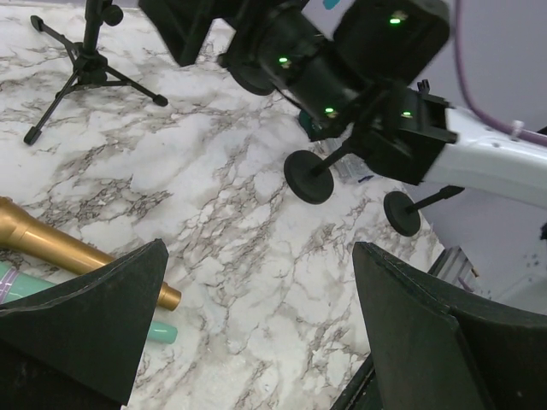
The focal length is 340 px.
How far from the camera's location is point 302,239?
1.871ft

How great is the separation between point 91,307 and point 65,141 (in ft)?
1.339

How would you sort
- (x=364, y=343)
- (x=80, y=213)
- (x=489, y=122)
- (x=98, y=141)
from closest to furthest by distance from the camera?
(x=489, y=122), (x=80, y=213), (x=98, y=141), (x=364, y=343)

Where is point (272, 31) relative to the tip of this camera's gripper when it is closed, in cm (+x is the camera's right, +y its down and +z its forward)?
(0.3, -16.7, 12.7)

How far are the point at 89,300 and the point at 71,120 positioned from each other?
1.408 feet

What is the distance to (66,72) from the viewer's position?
45.2cm

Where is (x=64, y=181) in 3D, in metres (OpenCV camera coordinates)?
(-0.252, -0.033, 0.395)

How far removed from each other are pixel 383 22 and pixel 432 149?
11.1 cm

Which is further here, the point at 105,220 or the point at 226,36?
the point at 226,36

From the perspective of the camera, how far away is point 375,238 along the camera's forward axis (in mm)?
681

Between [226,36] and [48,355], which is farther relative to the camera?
[226,36]

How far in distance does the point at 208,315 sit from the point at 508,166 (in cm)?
36.3

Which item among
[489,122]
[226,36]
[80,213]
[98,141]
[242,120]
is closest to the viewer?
[489,122]

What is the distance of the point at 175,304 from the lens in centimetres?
38.6

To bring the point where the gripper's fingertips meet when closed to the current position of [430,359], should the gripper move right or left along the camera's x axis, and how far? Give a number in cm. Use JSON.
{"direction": "right", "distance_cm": 4.3}

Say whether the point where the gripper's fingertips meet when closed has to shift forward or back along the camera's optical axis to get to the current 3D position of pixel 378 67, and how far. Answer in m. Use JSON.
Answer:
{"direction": "forward", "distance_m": 0.102}

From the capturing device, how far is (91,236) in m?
0.388

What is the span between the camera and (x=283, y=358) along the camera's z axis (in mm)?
462

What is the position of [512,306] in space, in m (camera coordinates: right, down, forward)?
(0.582, 0.239, 0.814)

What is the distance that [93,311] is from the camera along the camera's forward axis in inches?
3.45

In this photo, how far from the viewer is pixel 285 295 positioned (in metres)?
0.506

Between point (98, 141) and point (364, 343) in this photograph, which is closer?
point (98, 141)

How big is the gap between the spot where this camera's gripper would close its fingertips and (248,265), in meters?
0.349

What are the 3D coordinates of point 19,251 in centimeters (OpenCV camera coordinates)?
(-25.5, 4.2, 32.8)

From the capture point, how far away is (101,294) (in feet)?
0.301

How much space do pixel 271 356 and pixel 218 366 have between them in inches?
3.10

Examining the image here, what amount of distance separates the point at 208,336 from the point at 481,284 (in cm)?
73.8
